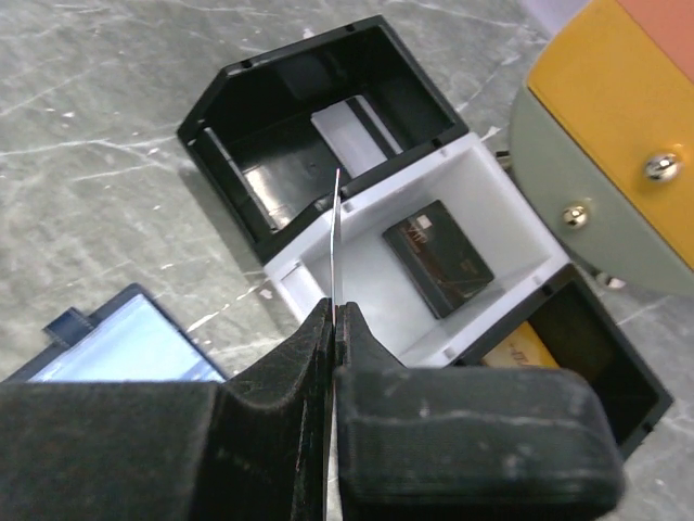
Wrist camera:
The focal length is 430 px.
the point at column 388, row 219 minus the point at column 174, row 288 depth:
0.051m
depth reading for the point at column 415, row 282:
0.350m
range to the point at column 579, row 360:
0.338m
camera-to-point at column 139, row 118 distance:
0.338m
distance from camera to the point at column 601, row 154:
0.314m
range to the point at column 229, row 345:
0.304m
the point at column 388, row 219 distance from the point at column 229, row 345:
0.160m
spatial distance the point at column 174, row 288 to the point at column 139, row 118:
0.143m
